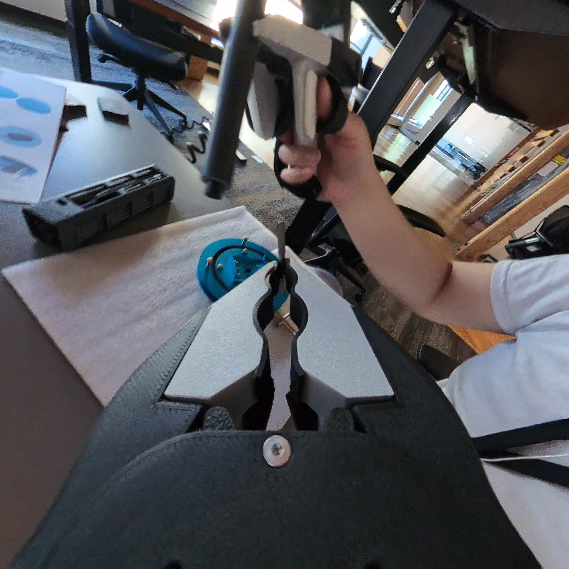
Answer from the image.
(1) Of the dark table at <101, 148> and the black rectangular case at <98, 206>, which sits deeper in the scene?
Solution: The dark table
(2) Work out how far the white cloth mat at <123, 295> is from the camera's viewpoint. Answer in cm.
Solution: 24.6 cm
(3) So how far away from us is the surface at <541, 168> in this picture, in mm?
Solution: 4034 mm
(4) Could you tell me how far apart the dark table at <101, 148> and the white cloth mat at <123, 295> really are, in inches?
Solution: 11.4 in
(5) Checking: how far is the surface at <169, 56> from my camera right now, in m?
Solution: 1.516 m
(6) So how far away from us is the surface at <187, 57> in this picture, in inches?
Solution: 66.1 in
